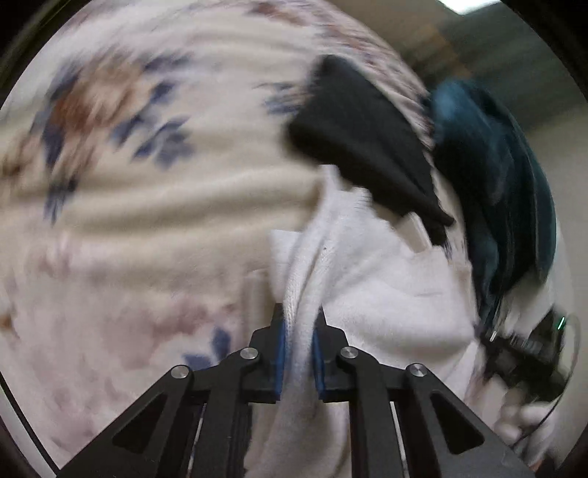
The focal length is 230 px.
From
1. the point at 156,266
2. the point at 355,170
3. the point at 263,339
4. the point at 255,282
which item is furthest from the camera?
the point at 355,170

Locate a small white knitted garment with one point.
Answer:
[386,290]

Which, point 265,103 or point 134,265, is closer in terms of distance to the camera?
point 134,265

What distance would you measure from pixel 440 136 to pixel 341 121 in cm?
38.1

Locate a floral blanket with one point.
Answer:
[154, 205]

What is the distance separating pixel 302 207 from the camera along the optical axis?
19.7 cm

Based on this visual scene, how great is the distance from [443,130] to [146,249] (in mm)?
616

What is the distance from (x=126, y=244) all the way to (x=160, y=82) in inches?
6.06

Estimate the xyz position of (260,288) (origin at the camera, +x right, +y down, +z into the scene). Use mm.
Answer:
(-27, 28, 161)

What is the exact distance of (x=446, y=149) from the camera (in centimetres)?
42.2

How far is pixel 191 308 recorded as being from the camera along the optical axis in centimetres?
13.1

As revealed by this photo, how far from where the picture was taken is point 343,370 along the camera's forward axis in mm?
77

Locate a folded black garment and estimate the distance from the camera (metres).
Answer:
(360,146), 0.223 metres

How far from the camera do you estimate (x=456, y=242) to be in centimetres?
43.9

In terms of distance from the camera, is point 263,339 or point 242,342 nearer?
point 263,339

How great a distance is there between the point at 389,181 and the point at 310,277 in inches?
6.78

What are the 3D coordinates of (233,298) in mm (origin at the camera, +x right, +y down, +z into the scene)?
(-45, 33, 149)

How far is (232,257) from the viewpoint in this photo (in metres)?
0.152

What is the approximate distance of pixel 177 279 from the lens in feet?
0.422

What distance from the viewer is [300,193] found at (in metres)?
0.195
